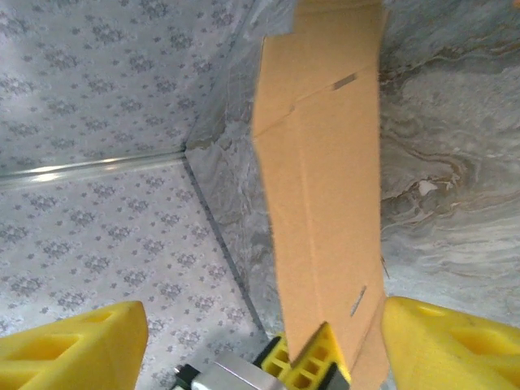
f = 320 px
the box at 325,187 distance from fingertips: 12.7 centimeters
